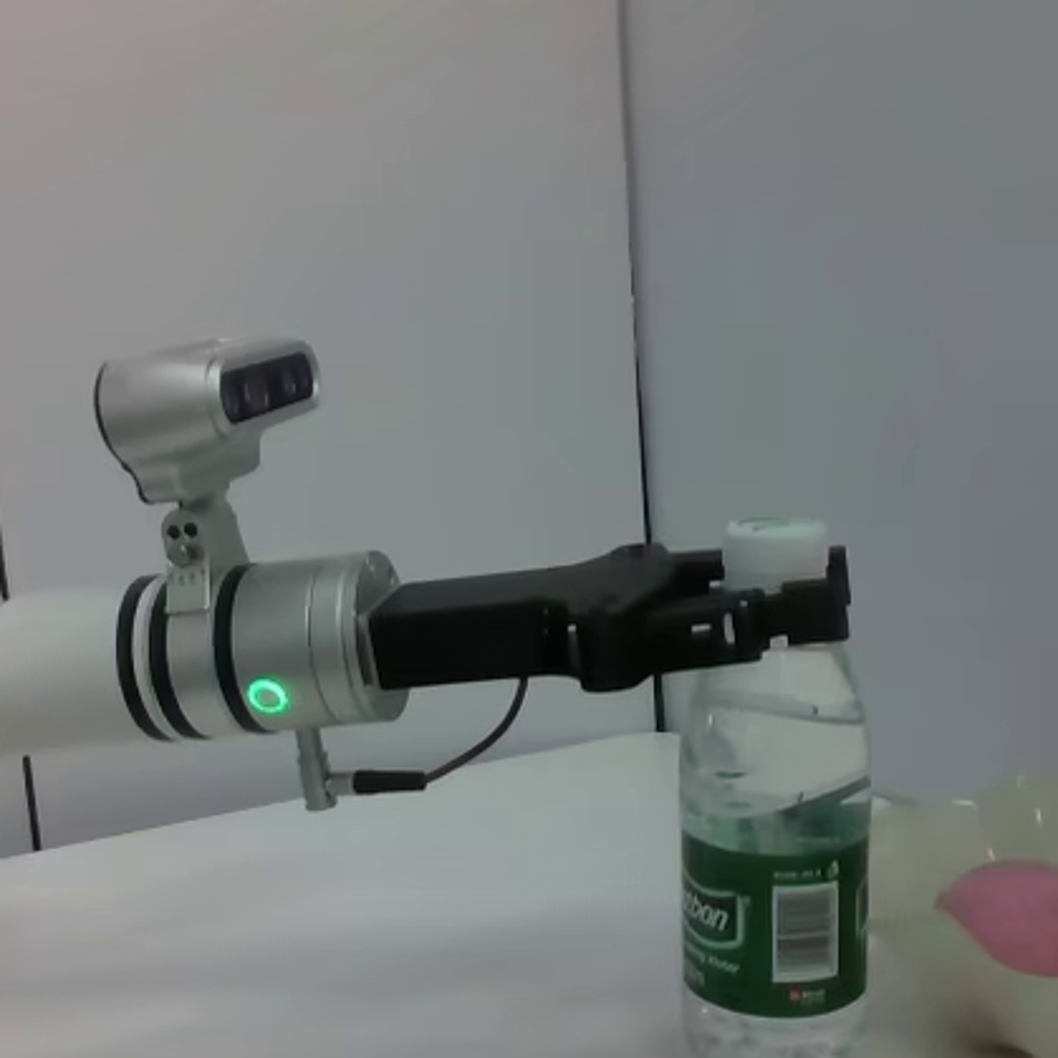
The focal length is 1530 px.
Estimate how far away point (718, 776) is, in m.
0.47
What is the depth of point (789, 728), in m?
0.47
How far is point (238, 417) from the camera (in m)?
0.48
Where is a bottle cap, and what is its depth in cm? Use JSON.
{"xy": [768, 554], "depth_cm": 45.7}
